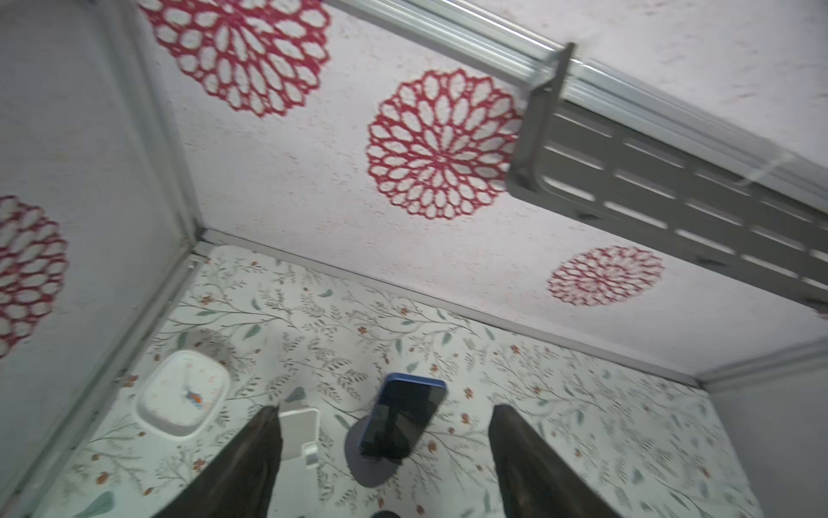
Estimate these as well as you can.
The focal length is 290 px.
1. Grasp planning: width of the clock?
0.092 m.
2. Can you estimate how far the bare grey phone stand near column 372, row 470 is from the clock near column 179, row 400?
0.264 m.
